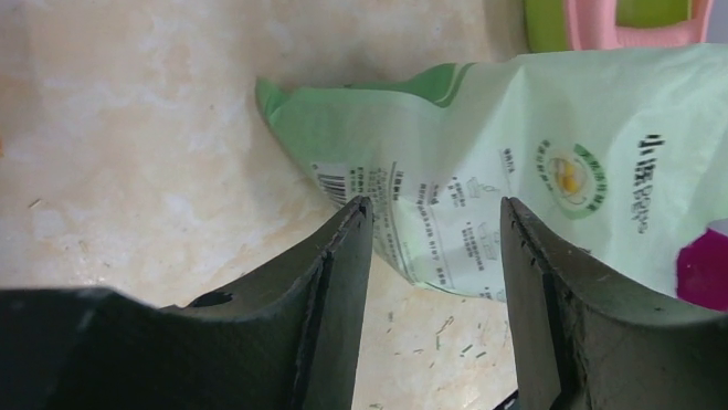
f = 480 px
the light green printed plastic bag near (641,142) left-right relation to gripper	Right.
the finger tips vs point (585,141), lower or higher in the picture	Lower.
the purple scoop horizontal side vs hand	Right.
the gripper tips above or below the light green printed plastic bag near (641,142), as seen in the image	Below.
